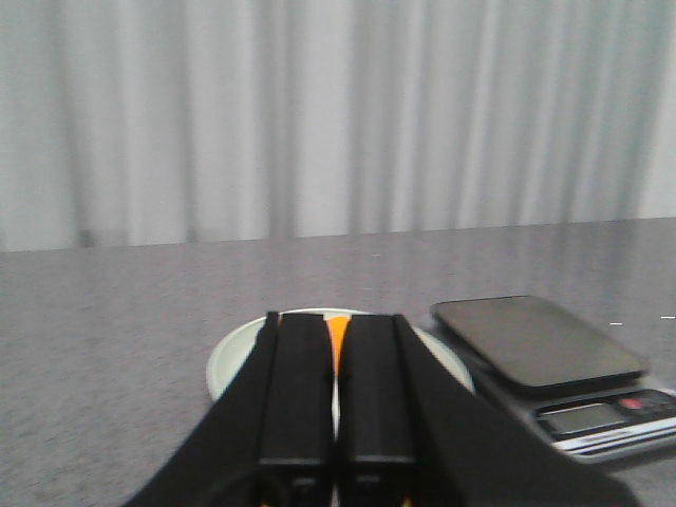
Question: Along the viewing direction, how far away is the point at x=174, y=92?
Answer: 68.5 centimeters

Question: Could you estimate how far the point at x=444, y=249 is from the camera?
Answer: 78.5 centimeters

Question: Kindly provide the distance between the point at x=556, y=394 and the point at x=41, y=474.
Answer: 35.5 centimeters

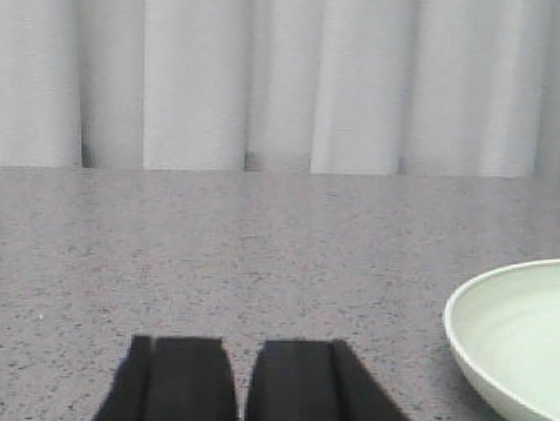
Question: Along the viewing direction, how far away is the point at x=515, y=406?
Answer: 29.5 centimeters

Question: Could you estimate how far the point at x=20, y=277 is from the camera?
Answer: 47.6 centimeters

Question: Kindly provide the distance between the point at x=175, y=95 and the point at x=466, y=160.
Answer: 26.5 centimeters

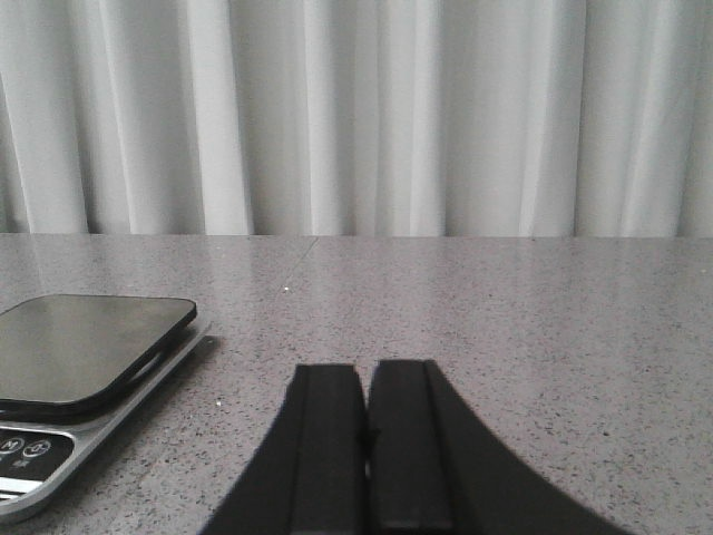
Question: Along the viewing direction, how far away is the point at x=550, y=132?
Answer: 66.2 centimeters

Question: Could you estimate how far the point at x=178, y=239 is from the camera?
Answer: 74.0 centimeters

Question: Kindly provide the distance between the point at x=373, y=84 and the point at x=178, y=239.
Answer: 33.0 centimeters

